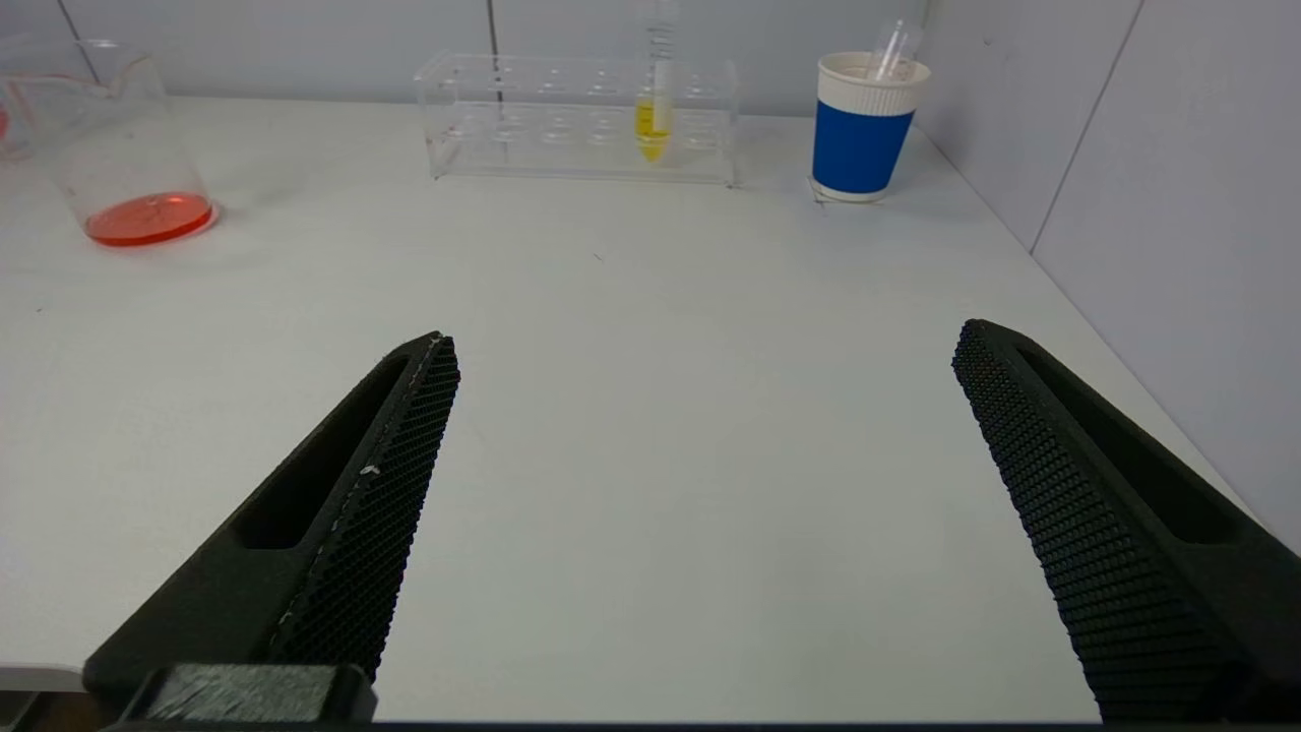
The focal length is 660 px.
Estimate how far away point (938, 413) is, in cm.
32.1
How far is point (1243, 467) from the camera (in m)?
0.286
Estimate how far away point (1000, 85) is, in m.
0.493
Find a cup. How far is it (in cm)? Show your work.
Location: (865, 105)
Edges: (865, 202), (876, 53)
Apparent span = √((876 - 865)² + (202 - 53)²) = 149 px
Real span ≈ 10.9 cm
Distance from the camera = focal length · real span / apparent span = 660 · 10.9 / 149 = 48.3 cm
